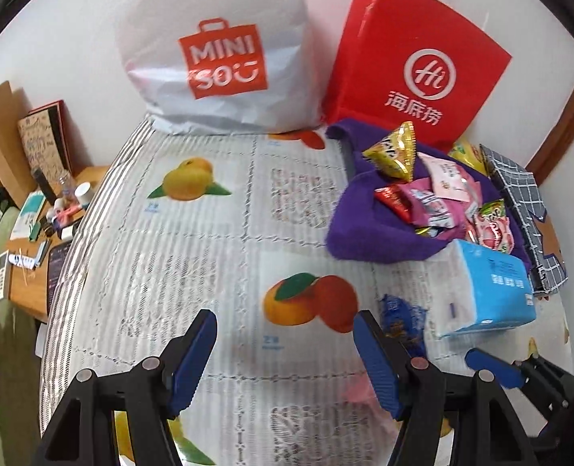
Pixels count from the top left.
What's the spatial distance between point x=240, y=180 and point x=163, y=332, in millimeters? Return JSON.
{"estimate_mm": 172}
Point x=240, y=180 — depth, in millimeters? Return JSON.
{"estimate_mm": 262}
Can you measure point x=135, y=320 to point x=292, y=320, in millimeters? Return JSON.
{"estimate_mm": 126}
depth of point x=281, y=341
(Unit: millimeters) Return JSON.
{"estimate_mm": 175}
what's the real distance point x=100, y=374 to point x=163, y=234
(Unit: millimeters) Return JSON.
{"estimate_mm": 137}
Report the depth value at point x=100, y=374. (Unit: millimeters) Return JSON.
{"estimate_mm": 124}
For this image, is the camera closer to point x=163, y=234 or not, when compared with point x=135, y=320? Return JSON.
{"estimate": false}
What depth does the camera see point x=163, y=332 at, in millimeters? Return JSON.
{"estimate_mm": 160}
